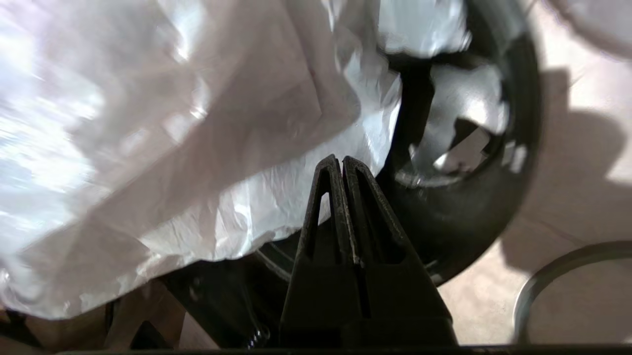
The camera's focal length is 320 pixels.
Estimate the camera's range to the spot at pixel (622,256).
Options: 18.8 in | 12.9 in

12.9 in

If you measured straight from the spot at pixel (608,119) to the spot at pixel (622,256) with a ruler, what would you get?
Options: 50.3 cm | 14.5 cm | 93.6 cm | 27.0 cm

14.5 cm

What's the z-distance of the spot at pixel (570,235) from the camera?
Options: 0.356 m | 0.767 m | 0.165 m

0.356 m

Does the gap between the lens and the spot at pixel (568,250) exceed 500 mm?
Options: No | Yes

No

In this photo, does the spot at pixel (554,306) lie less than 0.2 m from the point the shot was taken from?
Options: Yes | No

No

